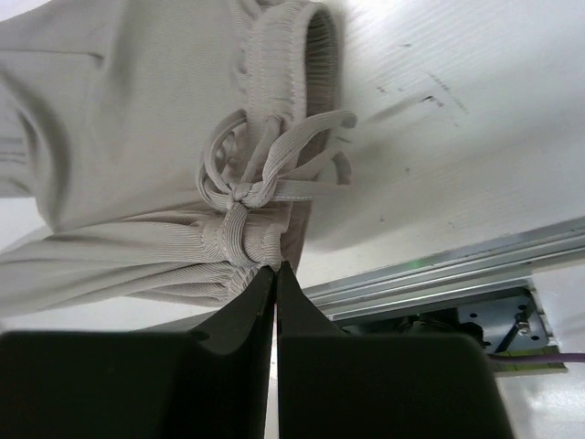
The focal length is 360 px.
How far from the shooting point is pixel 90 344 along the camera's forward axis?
0.107 feet

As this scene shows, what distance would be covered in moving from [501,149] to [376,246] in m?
0.127

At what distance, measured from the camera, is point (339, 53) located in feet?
0.793

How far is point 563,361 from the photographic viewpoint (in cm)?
32.7

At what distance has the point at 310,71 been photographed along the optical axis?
245mm

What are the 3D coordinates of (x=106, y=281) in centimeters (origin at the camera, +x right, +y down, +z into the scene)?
(-20.0, 6.0, 38.1)

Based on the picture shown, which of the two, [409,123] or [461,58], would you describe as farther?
[409,123]

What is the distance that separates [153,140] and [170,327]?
0.299 meters

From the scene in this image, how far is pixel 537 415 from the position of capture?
0.383 meters

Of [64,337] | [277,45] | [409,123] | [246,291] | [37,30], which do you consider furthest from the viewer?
[37,30]

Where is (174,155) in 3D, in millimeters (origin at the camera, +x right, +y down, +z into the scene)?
(-107, -63, 322)

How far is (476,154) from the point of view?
0.253 m

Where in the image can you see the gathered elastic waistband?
(260, 241)

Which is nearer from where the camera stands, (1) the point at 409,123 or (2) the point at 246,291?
(2) the point at 246,291

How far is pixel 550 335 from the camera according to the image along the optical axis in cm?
32.0

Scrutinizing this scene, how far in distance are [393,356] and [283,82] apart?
0.707ft

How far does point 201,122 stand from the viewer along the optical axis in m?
0.299

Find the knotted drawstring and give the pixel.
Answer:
[247,187]

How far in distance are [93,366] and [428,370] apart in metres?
0.029
